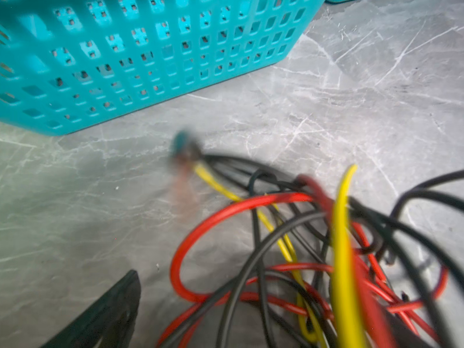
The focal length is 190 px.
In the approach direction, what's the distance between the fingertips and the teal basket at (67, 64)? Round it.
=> Around 3 cm forward.
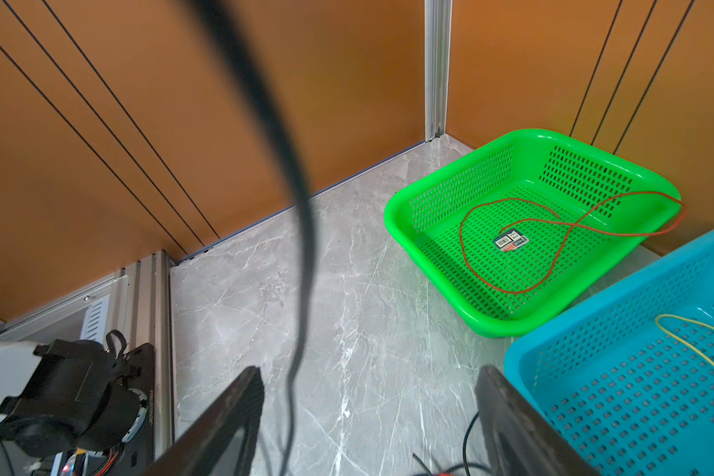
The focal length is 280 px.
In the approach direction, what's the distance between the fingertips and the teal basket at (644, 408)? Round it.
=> Around 13 cm forward.
